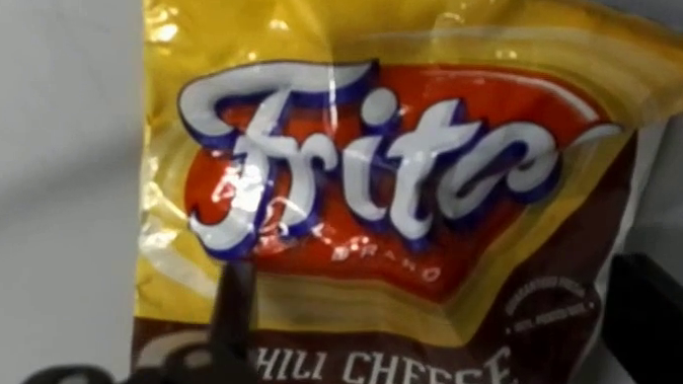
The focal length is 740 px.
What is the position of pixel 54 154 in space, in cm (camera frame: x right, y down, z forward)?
(-6.7, -0.9, 16.9)

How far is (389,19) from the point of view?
14.5 cm

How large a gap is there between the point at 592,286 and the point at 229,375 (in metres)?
0.101

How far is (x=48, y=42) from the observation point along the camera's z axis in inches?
6.33

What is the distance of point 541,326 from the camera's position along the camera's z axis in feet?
0.554

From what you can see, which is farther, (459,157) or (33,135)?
(33,135)

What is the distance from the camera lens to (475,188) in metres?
0.150

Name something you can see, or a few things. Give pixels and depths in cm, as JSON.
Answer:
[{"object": "chip bag", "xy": [370, 158], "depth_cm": 14.5}]

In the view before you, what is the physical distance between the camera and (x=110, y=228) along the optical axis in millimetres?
176

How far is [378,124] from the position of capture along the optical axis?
14.5 centimetres

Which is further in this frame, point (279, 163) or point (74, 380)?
point (279, 163)

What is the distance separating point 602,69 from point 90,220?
0.118 meters

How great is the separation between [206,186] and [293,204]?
0.020 meters

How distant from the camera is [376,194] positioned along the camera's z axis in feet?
0.490

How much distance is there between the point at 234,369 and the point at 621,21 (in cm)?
9.8

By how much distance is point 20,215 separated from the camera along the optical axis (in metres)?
0.173

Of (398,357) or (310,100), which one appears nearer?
(310,100)

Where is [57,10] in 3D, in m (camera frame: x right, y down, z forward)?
(-0.062, -0.040, 0.159)
